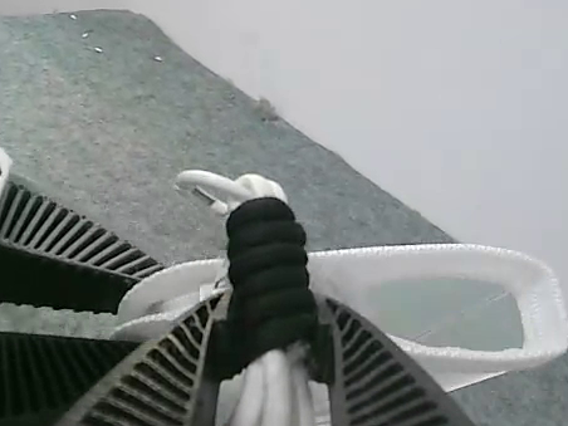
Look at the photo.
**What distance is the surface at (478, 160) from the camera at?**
48.6cm.

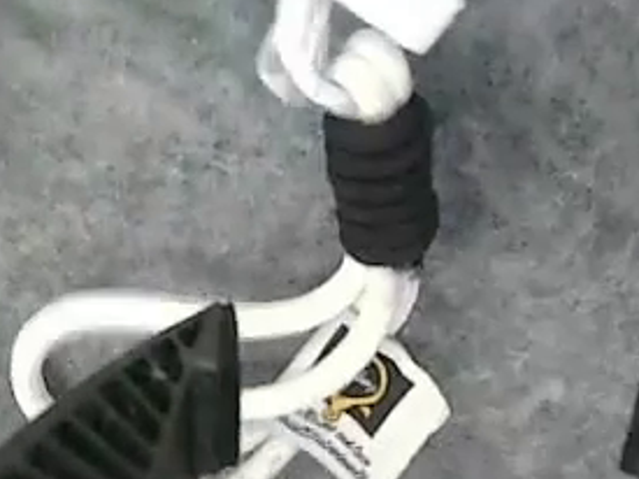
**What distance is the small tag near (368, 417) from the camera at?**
18.5cm.

